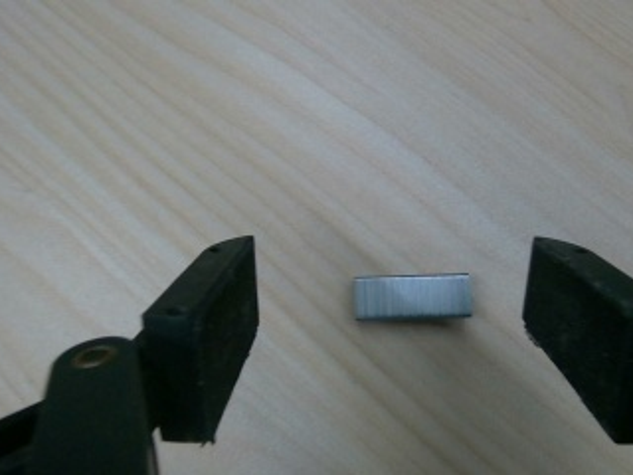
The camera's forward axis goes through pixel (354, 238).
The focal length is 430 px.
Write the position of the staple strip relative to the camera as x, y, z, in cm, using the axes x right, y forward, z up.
(1.7, 12.6, -1.7)
